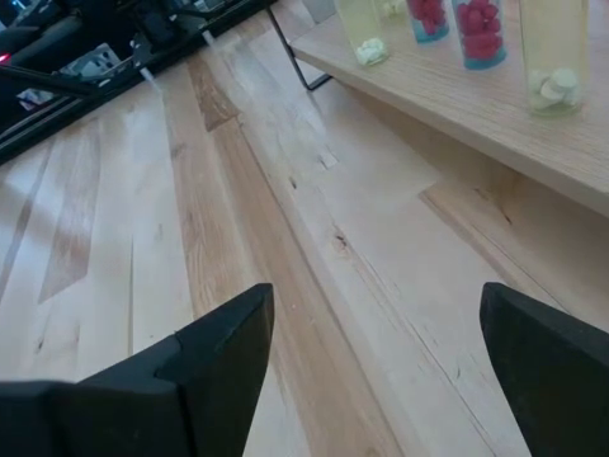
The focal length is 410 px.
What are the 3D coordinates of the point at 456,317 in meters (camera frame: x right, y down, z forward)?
(0.070, 0.041, 0.183)

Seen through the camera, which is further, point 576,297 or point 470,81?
point 470,81

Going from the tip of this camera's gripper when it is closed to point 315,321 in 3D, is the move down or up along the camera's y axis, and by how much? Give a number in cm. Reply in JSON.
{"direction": "down", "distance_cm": 3.0}

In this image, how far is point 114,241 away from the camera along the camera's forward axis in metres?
0.367

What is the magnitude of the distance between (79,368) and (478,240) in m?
0.259

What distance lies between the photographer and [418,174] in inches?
10.10

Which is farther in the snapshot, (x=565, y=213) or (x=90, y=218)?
(x=90, y=218)

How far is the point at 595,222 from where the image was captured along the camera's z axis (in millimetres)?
182

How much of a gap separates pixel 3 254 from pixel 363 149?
0.391m

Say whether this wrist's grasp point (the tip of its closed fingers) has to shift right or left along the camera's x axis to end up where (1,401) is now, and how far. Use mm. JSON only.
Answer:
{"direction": "left", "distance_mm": 46}

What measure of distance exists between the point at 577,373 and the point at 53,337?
34.0 centimetres

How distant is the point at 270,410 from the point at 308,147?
0.206 metres

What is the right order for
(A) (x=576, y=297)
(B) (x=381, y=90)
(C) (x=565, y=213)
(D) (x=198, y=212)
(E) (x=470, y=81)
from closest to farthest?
(A) (x=576, y=297) → (C) (x=565, y=213) → (E) (x=470, y=81) → (B) (x=381, y=90) → (D) (x=198, y=212)

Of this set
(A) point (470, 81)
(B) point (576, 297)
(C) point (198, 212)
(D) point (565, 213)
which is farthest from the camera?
(C) point (198, 212)

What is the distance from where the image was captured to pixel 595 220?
7.20 inches

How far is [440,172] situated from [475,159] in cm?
2.2

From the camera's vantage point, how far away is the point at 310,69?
43.2 centimetres

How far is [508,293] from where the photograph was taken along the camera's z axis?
0.093m

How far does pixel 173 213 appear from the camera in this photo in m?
0.355

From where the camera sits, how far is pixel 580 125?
0.537 ft

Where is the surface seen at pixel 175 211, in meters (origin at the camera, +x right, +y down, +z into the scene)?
(-0.107, -0.014, 0.356)

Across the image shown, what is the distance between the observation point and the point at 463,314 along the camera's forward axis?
18.3 centimetres

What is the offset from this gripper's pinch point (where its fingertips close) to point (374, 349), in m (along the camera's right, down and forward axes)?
(0.013, 0.038, 0.084)

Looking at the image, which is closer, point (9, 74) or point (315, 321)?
point (315, 321)

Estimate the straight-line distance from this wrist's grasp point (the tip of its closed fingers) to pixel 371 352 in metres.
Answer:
0.093

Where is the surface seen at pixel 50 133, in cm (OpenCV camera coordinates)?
(-39.1, -14.6, 66.7)

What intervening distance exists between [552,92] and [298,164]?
7.60 inches
